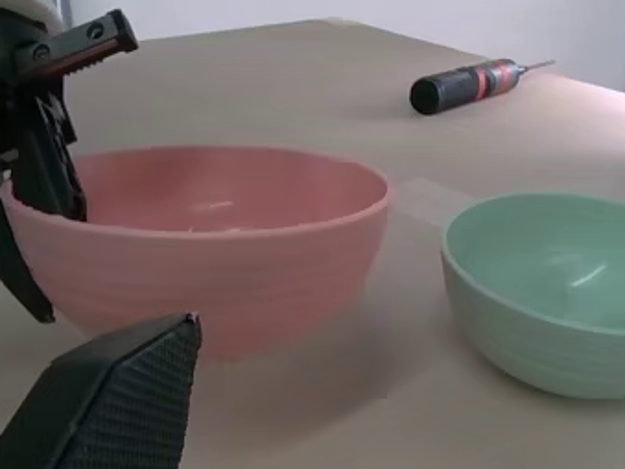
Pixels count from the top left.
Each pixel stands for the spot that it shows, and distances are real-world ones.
Pixel (x=30, y=191) from pixel (x=52, y=170), distance? 1.1 cm.
From pixel (x=504, y=372), how far is pixel (x=594, y=401)? 3.9 cm.
Relative to the camera, is pixel (x=262, y=294) farther off than pixel (x=504, y=372)? No.
Does pixel (x=52, y=170) sit beyond the 65 cm mark from the camera? No.
Pixel (x=30, y=191) — depth? 28.3 cm.
